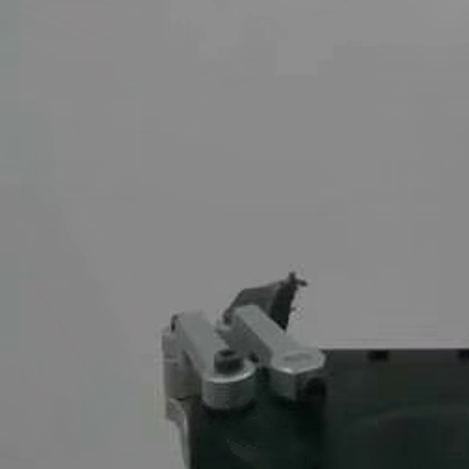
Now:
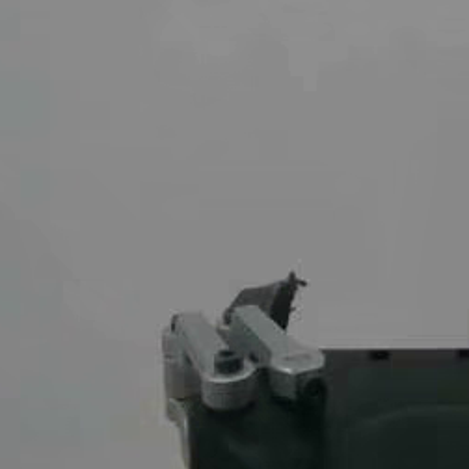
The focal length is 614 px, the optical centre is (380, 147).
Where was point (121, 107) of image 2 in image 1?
[105, 92]
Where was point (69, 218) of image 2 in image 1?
[52, 204]
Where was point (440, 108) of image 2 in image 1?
[426, 99]
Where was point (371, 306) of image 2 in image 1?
[354, 294]
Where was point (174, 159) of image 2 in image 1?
[158, 145]
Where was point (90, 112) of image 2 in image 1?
[73, 97]
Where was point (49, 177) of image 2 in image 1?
[31, 162]
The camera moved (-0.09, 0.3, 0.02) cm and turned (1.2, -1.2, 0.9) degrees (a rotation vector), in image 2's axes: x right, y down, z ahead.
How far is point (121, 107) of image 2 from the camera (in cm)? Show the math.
Match in image 1: (105, 92)
Lens distortion: small
Corrected for the turn = (105, 92) rotated by (-1.2, 1.2, -0.9) degrees = (120, 110)
Shift in y = 110 - 107 = 3 px, too small to triangulate
Depth by eye ≈ 61.9 cm
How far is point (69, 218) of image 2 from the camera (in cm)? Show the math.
Match in image 1: (52, 204)
Lens distortion: small
Corrected for the turn = (52, 204) rotated by (-1.2, 1.2, -0.9) degrees = (69, 221)
Shift in y = 221 - 218 = 3 px, too small to triangulate
Depth by eye ≈ 60.0 cm
